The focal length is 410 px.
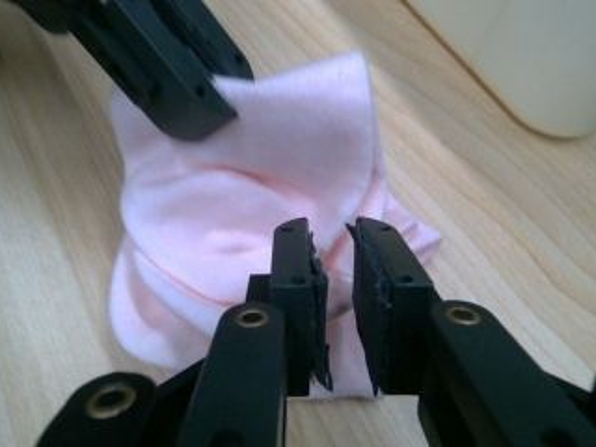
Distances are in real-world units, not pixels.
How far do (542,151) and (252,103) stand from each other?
146mm

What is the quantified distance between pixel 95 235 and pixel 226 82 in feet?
0.255

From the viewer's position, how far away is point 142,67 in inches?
4.05

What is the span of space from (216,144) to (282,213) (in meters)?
0.024

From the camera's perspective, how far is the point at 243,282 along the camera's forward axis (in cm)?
10.7

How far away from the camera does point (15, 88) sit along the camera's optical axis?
0.535ft

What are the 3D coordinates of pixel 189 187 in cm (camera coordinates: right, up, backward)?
(-2.8, 0.9, -10.4)

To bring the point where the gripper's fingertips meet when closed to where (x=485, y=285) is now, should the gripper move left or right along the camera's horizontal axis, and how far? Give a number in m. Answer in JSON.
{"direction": "right", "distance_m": 0.059}

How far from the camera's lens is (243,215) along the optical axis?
0.108 meters

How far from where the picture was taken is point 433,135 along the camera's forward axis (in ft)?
0.578

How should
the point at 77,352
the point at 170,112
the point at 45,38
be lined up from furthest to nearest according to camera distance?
the point at 45,38 > the point at 77,352 > the point at 170,112

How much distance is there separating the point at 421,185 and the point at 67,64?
0.158 m

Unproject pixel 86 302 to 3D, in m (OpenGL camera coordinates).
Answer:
(-0.067, -0.025, -0.128)

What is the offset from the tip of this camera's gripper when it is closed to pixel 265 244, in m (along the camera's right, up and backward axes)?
(-0.018, 0.000, -0.003)

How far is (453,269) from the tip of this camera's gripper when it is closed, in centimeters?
6.0

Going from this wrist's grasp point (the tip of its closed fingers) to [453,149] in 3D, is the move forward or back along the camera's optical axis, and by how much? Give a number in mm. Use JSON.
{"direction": "forward", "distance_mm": 61}

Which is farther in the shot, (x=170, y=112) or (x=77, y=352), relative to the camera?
(x=77, y=352)

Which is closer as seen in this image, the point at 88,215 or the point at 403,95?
the point at 88,215

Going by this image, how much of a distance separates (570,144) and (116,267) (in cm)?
19.6

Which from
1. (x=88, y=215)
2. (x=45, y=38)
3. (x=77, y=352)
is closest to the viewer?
(x=77, y=352)

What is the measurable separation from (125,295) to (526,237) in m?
0.145

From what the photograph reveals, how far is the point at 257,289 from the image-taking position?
76 mm

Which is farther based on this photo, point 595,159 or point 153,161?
point 595,159

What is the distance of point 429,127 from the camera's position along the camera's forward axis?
178 mm

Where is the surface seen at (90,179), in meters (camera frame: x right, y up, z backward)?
(-0.076, 0.016, -0.148)

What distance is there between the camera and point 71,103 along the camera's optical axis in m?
0.163

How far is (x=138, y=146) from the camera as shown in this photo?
112 millimetres
